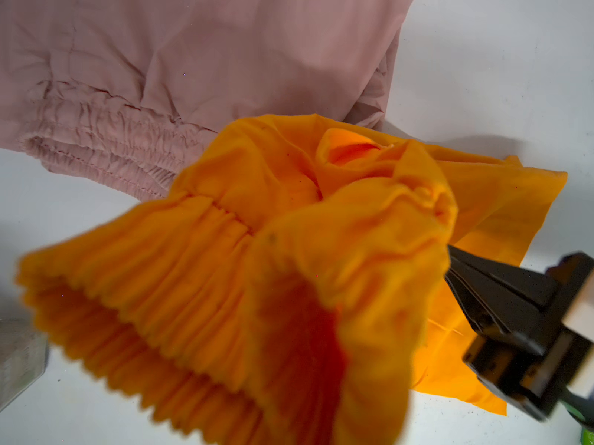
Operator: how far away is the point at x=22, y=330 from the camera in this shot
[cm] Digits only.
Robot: 22.1
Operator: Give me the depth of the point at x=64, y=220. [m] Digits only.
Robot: 0.231
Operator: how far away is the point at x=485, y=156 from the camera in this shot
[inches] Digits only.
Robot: 11.9
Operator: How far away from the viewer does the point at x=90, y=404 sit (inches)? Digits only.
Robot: 9.9
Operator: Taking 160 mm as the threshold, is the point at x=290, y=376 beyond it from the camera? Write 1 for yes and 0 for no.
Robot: 0
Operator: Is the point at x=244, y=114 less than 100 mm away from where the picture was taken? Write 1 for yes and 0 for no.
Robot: 0
